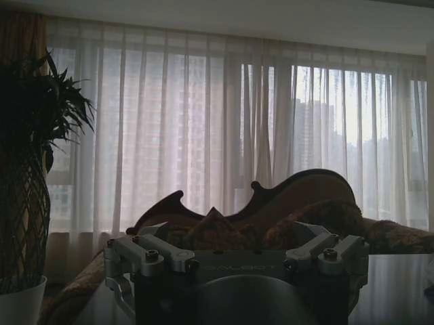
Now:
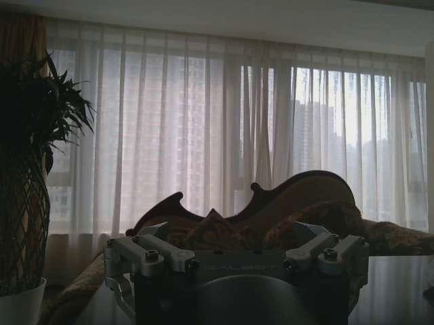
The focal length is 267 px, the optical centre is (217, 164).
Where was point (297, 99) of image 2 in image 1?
[297, 97]
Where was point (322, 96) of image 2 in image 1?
[322, 95]
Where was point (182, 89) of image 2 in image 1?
[182, 88]
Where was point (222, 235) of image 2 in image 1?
[222, 234]
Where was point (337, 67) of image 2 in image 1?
[338, 65]
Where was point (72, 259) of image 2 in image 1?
[73, 258]
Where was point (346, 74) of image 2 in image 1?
[346, 72]
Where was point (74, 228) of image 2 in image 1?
[74, 226]
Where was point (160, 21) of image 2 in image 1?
[160, 19]
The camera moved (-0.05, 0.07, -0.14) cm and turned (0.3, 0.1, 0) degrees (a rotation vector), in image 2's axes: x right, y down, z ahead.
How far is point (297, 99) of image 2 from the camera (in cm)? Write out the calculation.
Match in image 1: (297, 97)
Lens distortion: small
Corrected for the turn = (297, 97) rotated by (-0.3, -0.1, 0) degrees = (296, 99)
Parallax in x = 296 − 297 = -1 px, too small to triangulate
Depth ≈ 266.9 cm
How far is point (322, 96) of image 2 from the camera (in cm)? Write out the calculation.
Match in image 1: (322, 95)
Lens distortion: small
Corrected for the turn = (322, 95) rotated by (-0.3, -0.1, 0) degrees = (321, 97)
Parallax in x = 321 − 322 = -1 px, too small to triangulate
Depth ≈ 271.2 cm
